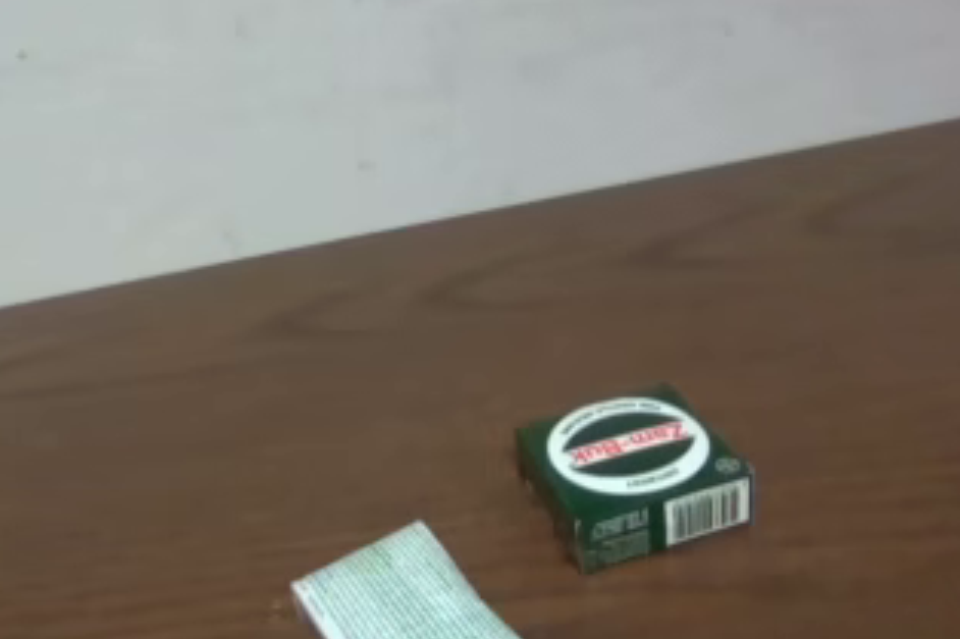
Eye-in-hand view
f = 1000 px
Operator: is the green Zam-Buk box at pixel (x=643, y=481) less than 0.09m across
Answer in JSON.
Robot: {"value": true}
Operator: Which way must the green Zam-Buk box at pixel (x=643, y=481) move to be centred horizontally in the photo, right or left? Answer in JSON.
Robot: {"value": "left"}
